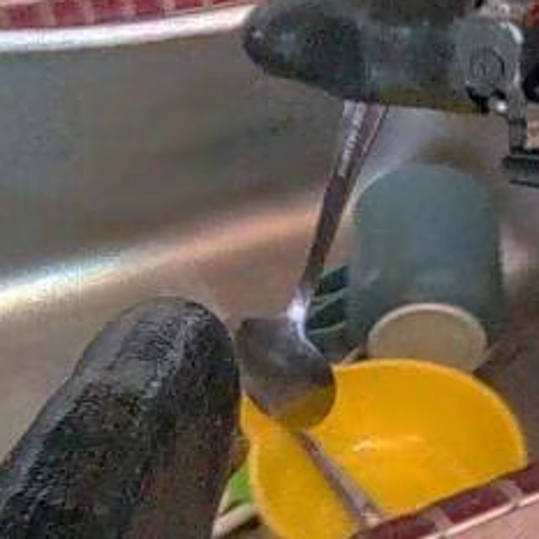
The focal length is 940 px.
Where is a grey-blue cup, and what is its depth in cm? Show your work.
Position in the image: (422, 267)
Opposite edges: (353, 258), (500, 270)
Size in the image = sqrt((500 - 353)^2 + (270 - 258)^2) = 147 px
Real size: about 7.2 cm
Distance = focal length * real size / size in the image = 940 * 7.2 / 147 = 46.0 cm
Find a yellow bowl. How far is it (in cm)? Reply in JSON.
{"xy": [417, 433], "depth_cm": 39.7}
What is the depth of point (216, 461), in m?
0.10
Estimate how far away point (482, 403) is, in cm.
38.3
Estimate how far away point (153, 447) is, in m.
0.07
